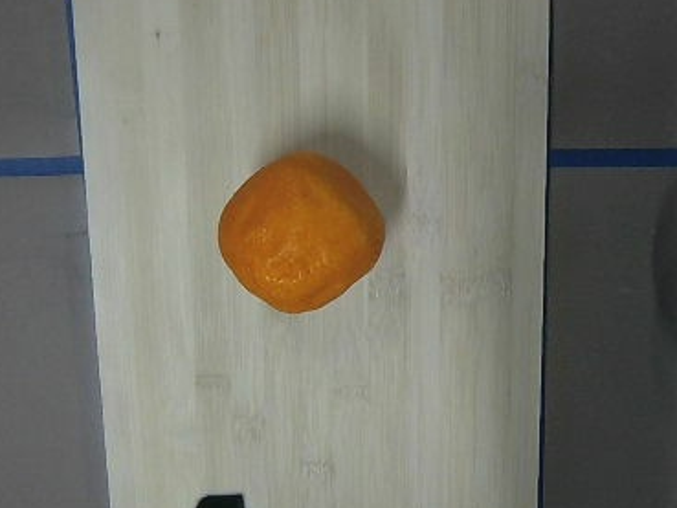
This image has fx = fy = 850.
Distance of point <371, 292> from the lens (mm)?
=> 462 mm
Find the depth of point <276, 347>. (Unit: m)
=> 0.476 m
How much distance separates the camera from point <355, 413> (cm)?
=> 47.9 cm
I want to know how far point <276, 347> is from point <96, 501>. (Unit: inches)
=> 5.9 in
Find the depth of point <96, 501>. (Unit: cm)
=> 52.5 cm
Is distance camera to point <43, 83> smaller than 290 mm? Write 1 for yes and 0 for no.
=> 0
